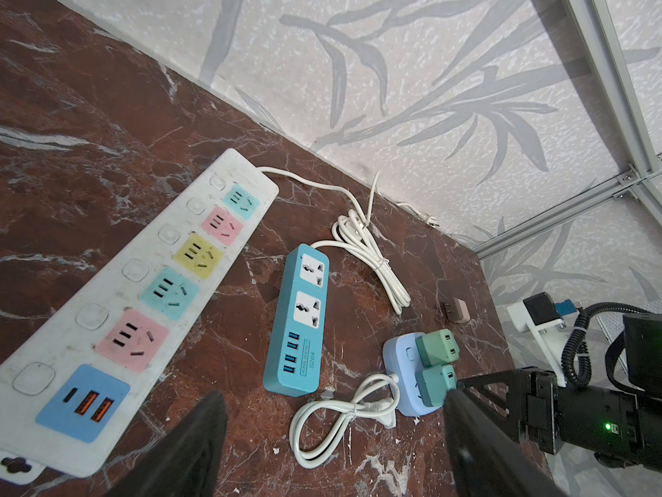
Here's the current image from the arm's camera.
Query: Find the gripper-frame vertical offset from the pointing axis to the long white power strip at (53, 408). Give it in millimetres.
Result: 71 down
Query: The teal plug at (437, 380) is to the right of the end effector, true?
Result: Yes
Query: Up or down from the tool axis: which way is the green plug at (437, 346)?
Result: down
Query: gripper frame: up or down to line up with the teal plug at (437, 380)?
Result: down
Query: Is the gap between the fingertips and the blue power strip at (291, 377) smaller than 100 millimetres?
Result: No
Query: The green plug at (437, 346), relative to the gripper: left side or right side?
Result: right
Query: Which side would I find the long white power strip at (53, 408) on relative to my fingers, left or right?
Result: left
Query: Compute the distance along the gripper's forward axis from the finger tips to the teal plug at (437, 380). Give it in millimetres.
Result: 186
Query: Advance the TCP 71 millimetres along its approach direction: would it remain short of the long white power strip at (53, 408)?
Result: No
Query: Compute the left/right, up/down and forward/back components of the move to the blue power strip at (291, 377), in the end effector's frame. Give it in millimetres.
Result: 41 left / 141 down / 130 forward
